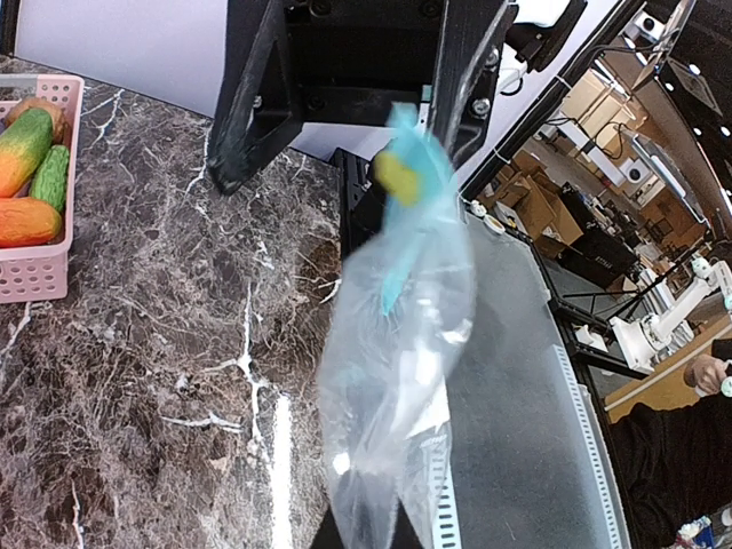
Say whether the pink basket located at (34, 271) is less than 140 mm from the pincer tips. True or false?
False
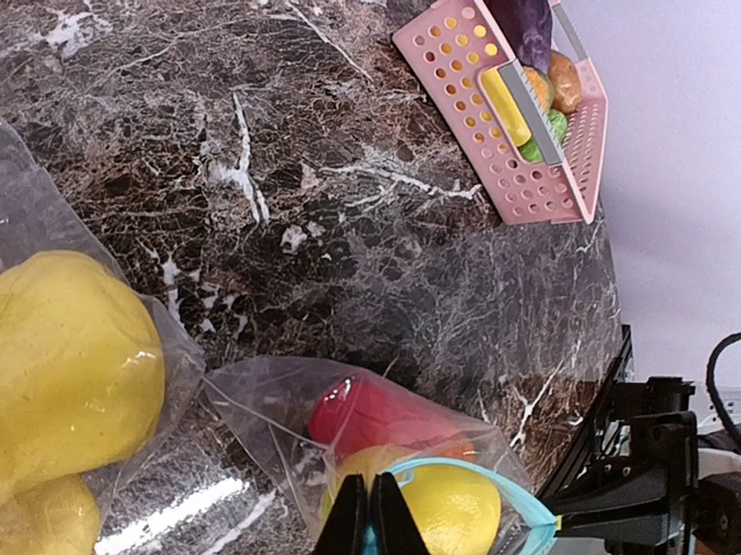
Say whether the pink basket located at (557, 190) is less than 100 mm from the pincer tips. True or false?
False
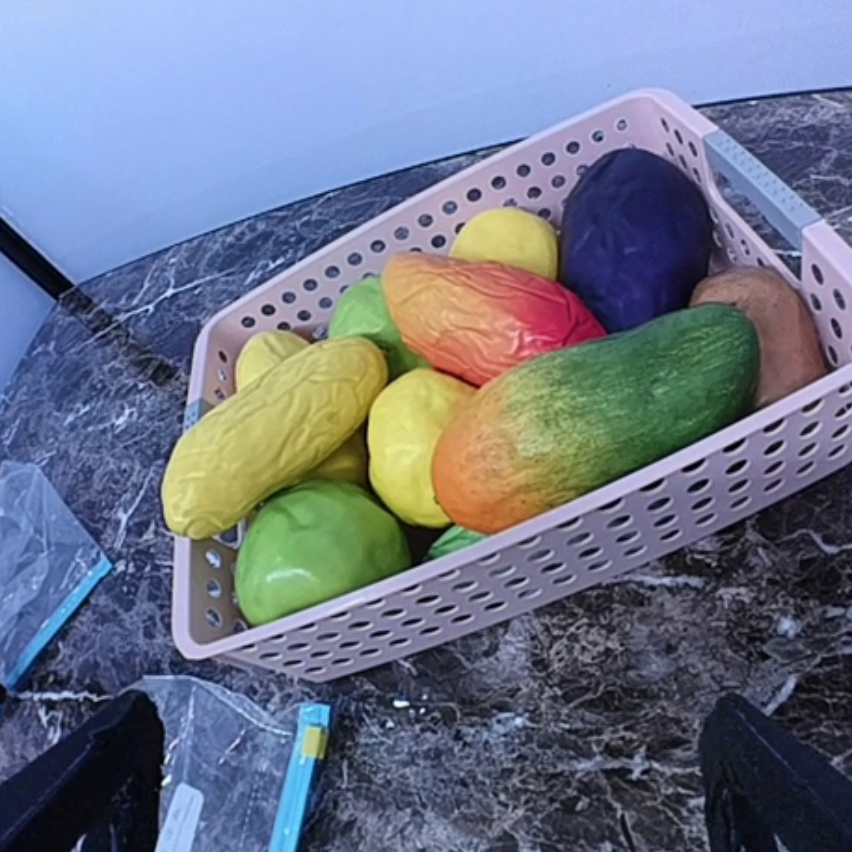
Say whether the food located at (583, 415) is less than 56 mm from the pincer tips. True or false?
False
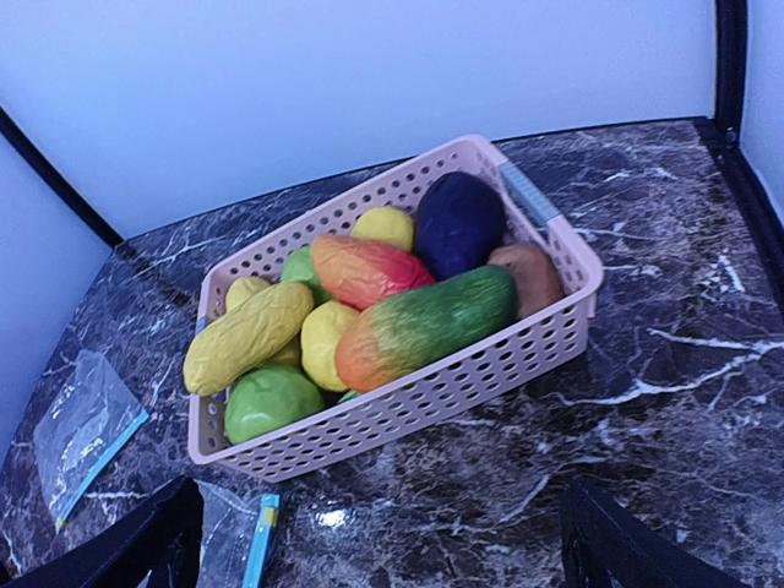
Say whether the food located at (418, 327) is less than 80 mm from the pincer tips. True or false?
False
